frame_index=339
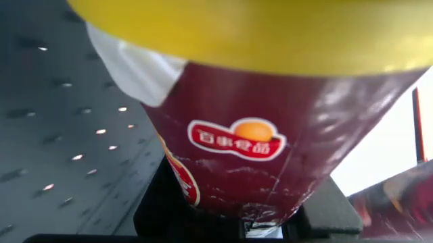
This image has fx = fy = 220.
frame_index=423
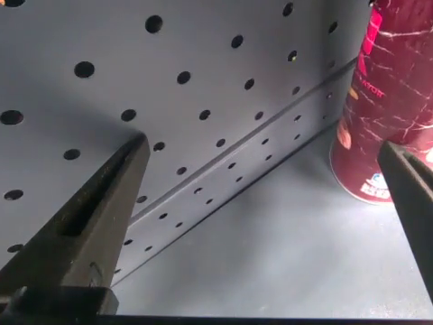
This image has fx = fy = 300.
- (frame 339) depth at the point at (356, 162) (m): 0.29
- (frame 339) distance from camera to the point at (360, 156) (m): 0.30
